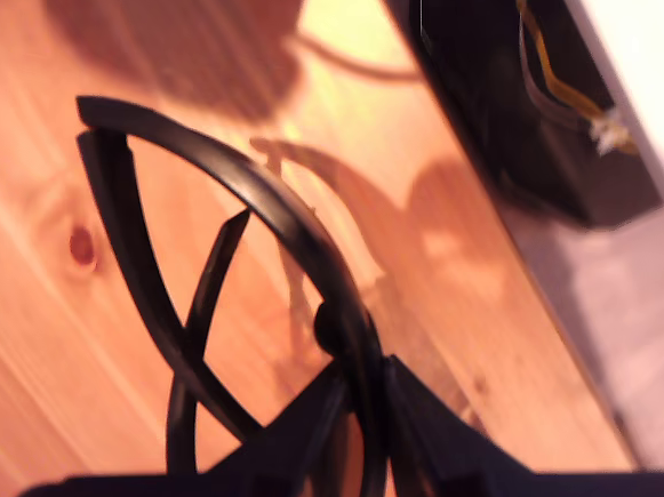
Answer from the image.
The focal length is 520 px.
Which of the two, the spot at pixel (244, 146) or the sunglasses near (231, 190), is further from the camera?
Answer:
The spot at pixel (244, 146)
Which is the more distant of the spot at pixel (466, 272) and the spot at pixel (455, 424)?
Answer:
The spot at pixel (466, 272)
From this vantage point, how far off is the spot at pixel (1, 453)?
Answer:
26.7 cm
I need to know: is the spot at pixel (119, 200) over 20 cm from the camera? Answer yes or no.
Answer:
No
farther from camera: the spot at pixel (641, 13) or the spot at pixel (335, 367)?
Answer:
The spot at pixel (641, 13)
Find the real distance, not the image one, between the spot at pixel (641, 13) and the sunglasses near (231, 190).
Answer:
12.7 cm
